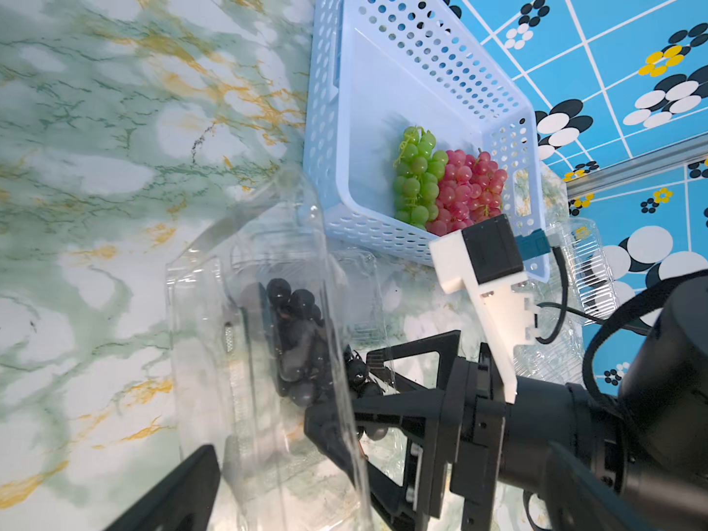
### Say whether the arm needs to shift left or right to align with the basket near (404, 70).
right

### Compute the distance along the gripper's forward axis from the finger tips to the basket near (404, 70). I need it in meters.
0.429 metres

